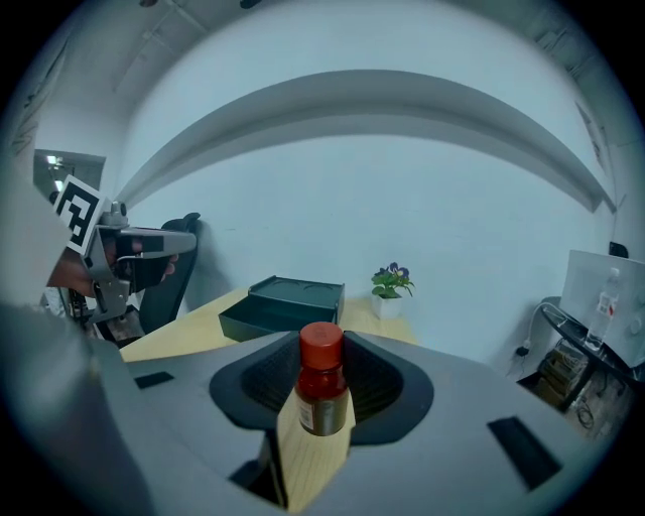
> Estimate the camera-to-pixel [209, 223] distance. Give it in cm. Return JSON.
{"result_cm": 66}
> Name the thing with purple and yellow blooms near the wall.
a small potted plant
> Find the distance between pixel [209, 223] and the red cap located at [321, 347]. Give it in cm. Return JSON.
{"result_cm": 84}
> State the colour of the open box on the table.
dark green, almost black
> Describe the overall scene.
A gripper with dark jaws holds a small bottle above a light wooden table in a room with pale walls. An open dark box and a little plant sit on the table. On the left a hand holds another device with a black-and-white marker, and on the right a clear bottle stands on a dark table.
